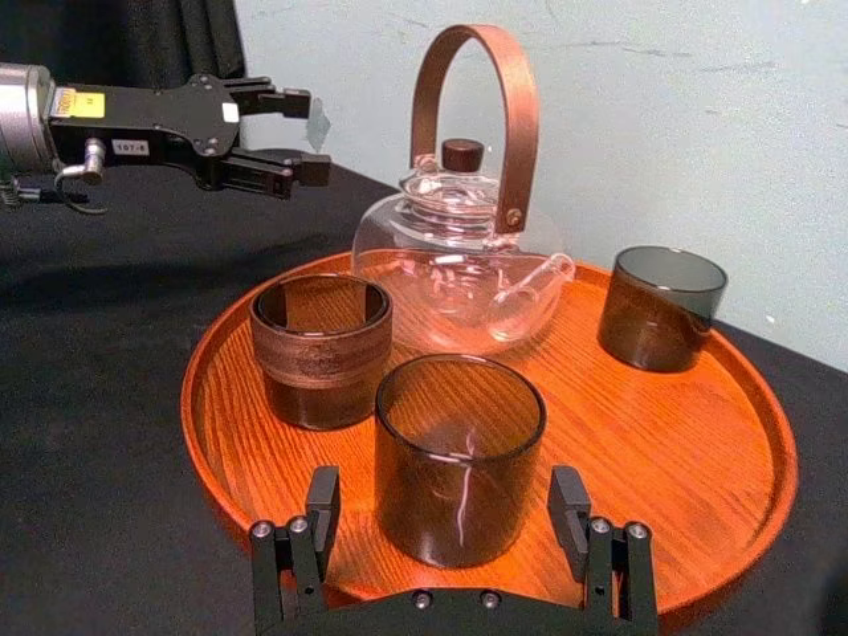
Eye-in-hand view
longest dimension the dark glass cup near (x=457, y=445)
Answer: Approx. 0.086 metres
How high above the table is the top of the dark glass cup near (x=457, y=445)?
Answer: Approx. 0.063 metres
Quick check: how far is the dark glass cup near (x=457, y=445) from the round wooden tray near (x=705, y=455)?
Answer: Approx. 0.131 metres
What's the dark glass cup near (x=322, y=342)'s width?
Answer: Approx. 0.067 metres
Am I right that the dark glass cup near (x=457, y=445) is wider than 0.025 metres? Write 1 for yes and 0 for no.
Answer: 1
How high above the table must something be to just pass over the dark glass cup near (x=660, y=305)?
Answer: Approx. 0.061 metres
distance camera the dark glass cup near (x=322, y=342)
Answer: Approx. 0.241 metres
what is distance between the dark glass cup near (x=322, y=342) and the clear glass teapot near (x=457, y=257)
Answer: Approx. 0.105 metres
